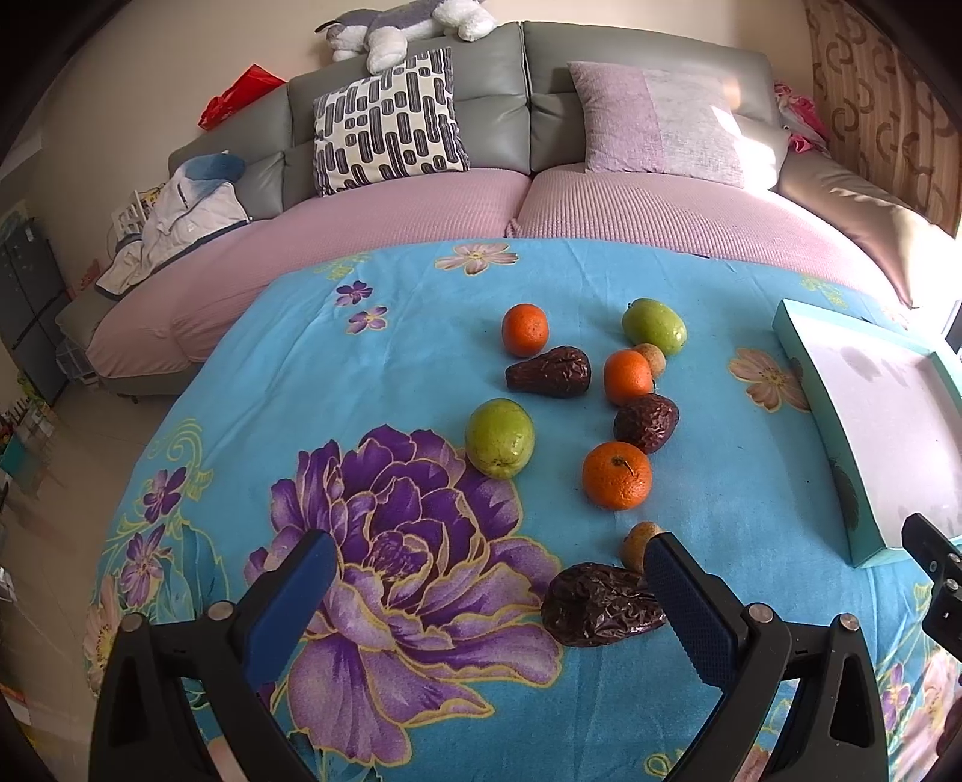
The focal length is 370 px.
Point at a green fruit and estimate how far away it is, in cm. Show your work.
Pixel: (499, 432)
Edge pixels: (473, 465), (526, 412)
Apparent span = sqrt((526 - 473)^2 + (465 - 412)^2) = 75 px
True span: about 4.0 cm
Depth = focal length * true span / apparent span = 370 * 4.0 / 75 = 19.7 cm
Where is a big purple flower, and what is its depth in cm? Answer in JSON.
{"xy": [432, 595], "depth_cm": 16.3}
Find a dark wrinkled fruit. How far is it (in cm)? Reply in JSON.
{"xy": [593, 604], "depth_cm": 12.7}
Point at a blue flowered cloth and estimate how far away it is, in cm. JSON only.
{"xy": [332, 405], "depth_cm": 25.3}
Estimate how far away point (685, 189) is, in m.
0.498
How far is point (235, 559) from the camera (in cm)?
17.9
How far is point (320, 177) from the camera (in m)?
0.700
